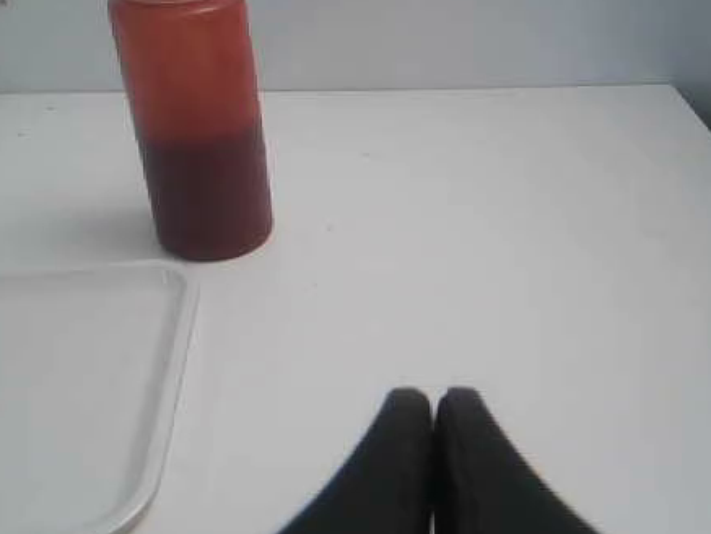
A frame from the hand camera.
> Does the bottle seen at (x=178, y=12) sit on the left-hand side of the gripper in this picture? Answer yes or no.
Yes.
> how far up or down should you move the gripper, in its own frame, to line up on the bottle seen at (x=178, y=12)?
Up 5.0 centimetres.
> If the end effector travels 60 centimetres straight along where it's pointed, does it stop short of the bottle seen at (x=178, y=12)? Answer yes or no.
No.
